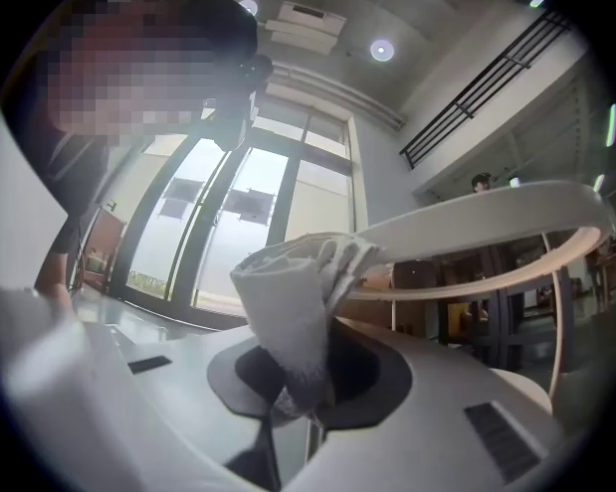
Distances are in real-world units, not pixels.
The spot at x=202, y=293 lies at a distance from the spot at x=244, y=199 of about 109 cm.
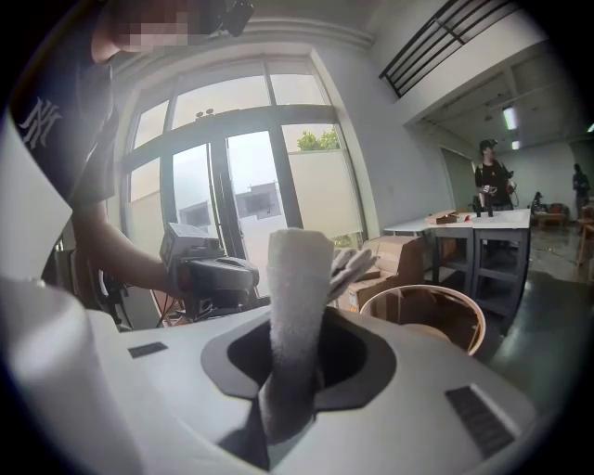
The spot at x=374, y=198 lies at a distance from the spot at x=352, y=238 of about 63 cm.
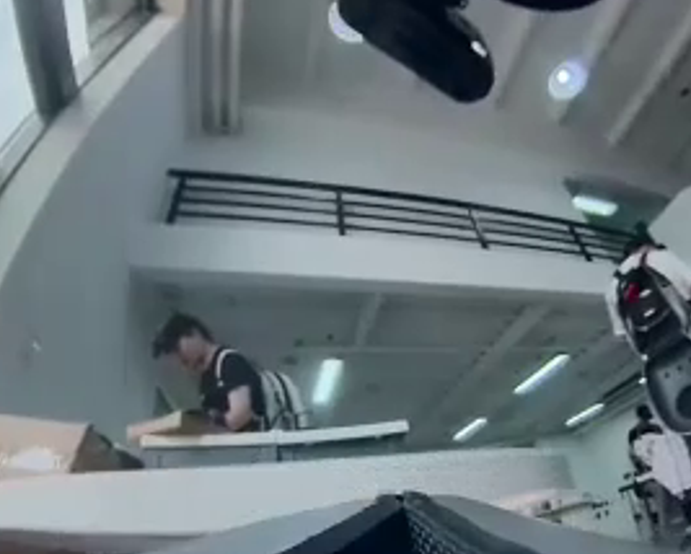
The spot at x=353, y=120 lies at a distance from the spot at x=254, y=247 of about 271 cm.
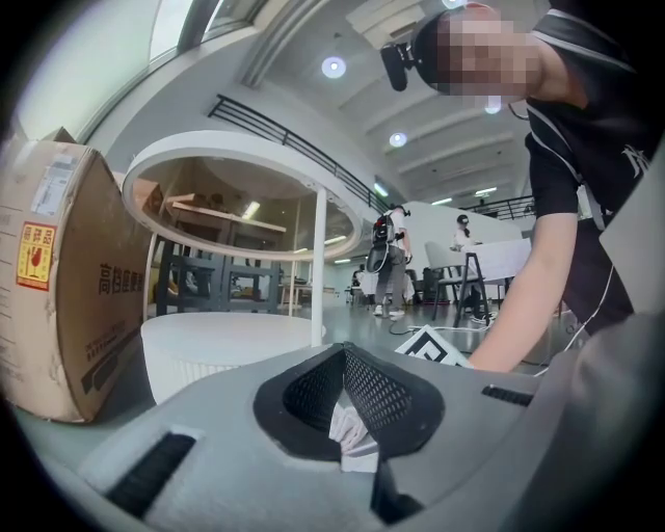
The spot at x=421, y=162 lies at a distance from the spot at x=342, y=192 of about 788 cm.
